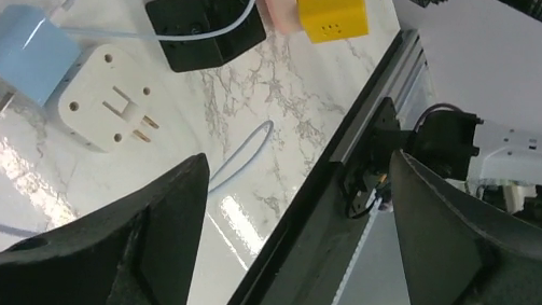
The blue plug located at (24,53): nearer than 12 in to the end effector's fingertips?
Yep.
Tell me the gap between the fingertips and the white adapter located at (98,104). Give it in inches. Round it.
7 in.
